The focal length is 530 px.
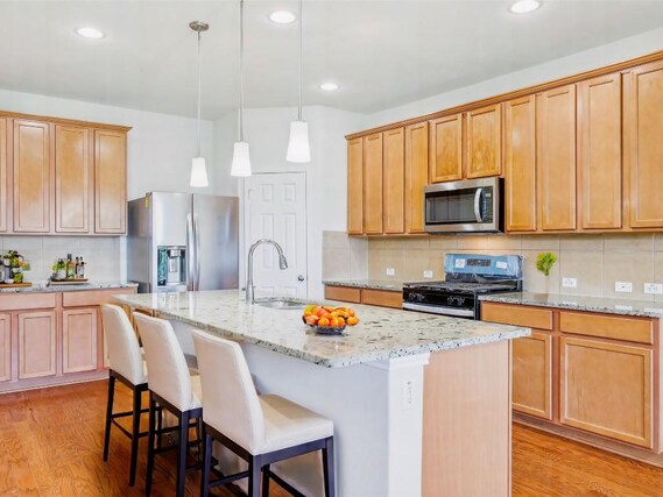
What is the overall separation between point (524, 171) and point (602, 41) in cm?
102

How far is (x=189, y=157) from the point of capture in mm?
5977

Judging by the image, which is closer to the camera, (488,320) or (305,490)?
(305,490)

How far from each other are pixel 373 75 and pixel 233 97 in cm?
146

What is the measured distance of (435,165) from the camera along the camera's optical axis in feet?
15.3

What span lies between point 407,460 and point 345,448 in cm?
27

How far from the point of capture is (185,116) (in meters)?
5.93

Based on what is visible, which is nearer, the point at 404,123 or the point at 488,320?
the point at 488,320

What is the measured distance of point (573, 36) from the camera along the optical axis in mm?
3677

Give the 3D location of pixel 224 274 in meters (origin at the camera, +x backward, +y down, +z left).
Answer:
(-5.29, 0.26, 1.07)

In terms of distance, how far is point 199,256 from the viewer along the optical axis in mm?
5098

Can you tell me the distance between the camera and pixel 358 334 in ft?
6.98

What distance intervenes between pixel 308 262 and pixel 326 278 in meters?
0.26

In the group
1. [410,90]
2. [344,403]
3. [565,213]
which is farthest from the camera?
[410,90]

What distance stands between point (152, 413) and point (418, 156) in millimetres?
3196

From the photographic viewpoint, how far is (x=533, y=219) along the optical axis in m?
3.93

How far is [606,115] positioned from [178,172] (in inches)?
167

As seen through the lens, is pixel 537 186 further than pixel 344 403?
Yes

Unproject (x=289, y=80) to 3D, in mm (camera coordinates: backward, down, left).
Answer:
(-4644, -1463, 366)

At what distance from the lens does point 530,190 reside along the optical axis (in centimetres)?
394

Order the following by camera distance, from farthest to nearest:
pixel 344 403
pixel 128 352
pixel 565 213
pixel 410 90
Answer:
pixel 410 90, pixel 565 213, pixel 128 352, pixel 344 403

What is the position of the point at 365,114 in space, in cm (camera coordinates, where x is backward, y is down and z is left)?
(-581, -146, -37)

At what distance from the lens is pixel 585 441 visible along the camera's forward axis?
3.39 m
